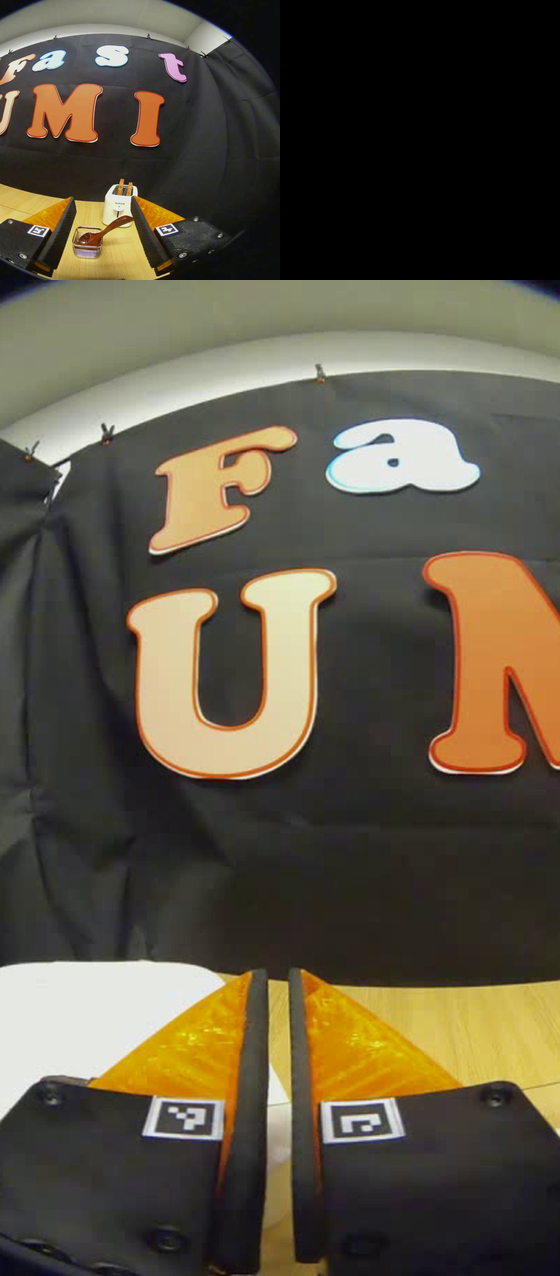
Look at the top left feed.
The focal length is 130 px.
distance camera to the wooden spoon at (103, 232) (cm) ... 19.4
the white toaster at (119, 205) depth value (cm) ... 39.4
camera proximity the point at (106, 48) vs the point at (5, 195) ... point at (5, 195)
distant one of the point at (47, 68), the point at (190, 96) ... point at (190, 96)
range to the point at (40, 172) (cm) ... 46.7
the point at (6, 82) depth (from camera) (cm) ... 36.2
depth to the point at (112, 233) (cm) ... 34.5
